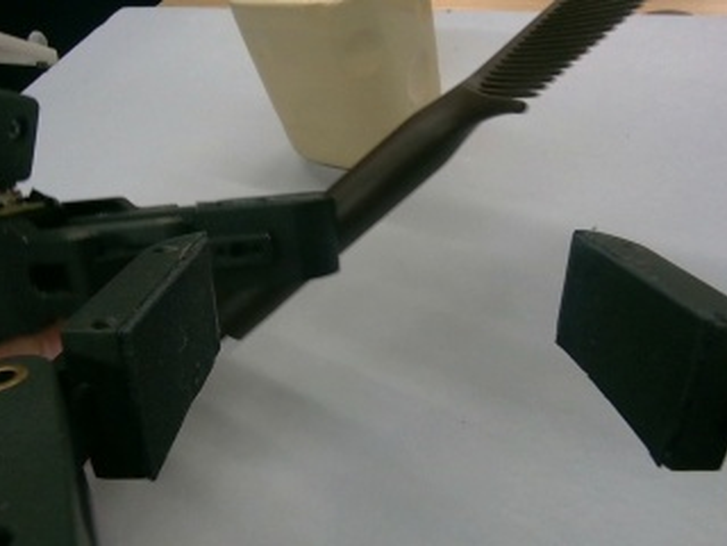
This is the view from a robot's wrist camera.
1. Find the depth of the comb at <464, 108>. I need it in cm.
~14.2 cm
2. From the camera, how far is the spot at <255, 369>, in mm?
~245 mm
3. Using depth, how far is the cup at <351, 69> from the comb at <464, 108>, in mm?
~113 mm
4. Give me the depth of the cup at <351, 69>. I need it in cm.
~23.7 cm
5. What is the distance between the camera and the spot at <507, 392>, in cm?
~21.1 cm
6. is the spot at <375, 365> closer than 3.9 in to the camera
no
